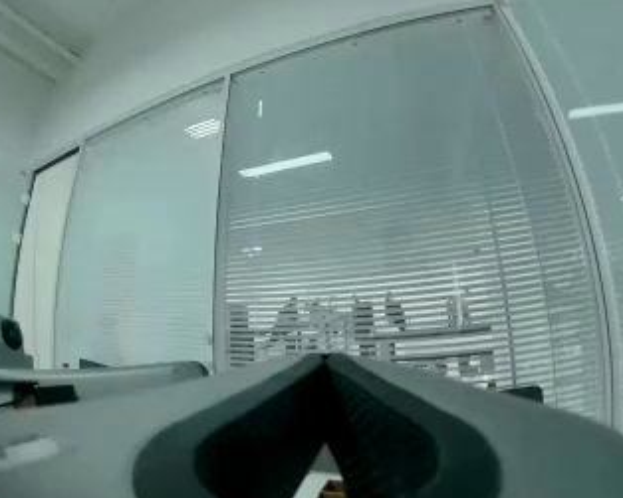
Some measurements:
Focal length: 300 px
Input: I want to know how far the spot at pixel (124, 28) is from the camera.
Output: ~186.1 cm
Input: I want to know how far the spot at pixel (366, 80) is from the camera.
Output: ~101.5 cm
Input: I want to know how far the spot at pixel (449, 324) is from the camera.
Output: ~79.1 cm
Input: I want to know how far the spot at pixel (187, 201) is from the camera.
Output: ~119.9 cm
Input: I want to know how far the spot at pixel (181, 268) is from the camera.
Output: ~114.6 cm
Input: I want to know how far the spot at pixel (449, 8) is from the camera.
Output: ~91.0 cm
